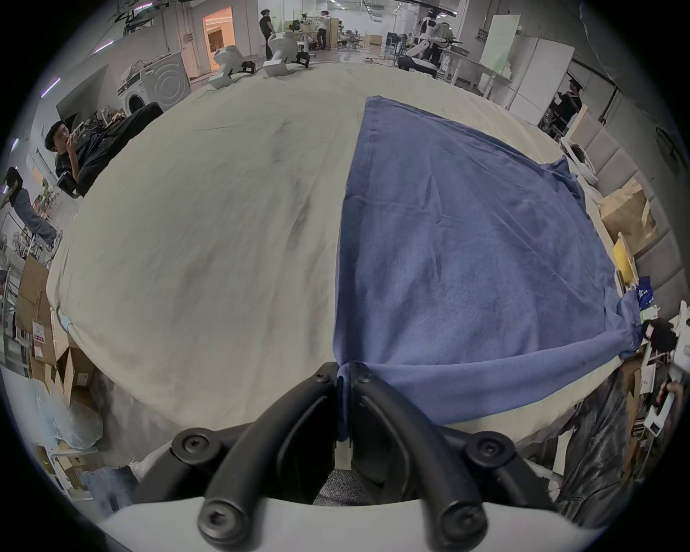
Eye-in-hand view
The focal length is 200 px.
* **nearer to lens (the point at (300, 357) / the point at (294, 109)):** the point at (300, 357)
* **range the point at (338, 123) to the point at (423, 334):** 29 centimetres
* **the point at (458, 365) depth estimate:** 12 centimetres
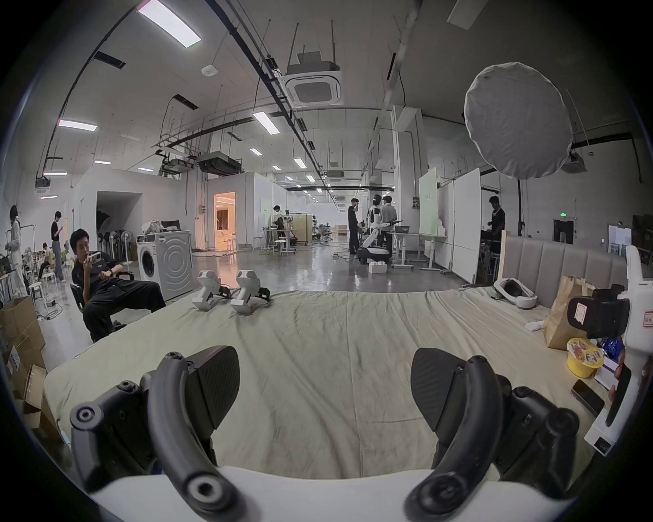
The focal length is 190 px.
* **nearer to lens (the point at (249, 153) / the point at (219, 163)):** the point at (219, 163)
* **range the point at (219, 163) to the point at (273, 274):** 491 centimetres
* **the point at (273, 274) depth estimate:** 362 centimetres
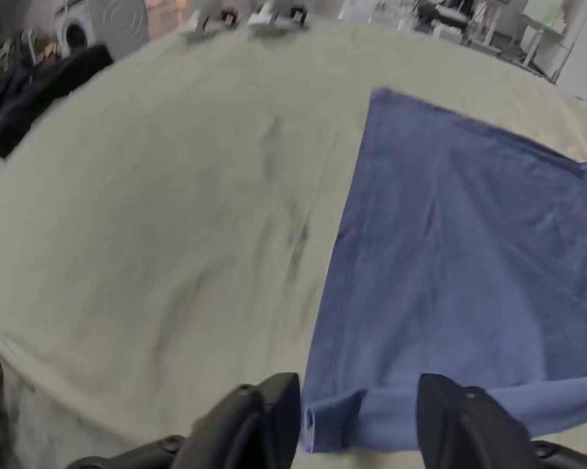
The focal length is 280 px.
* **nearer to lens (the point at (370, 144) / the point at (556, 289)):** the point at (556, 289)
* **range the point at (339, 378) to the point at (547, 165):** 46 centimetres
* **the point at (423, 18) depth estimate:** 284 centimetres
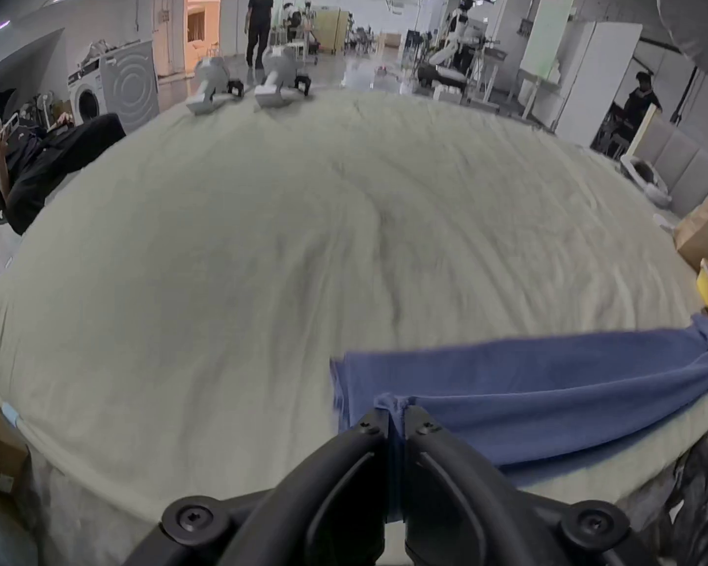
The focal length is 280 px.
* **nearer to lens (the point at (262, 391) / the point at (529, 233)):** the point at (262, 391)
* **range the point at (478, 122) to the point at (548, 196):** 44 centimetres
* **the point at (548, 196) depth estimate:** 44 centimetres
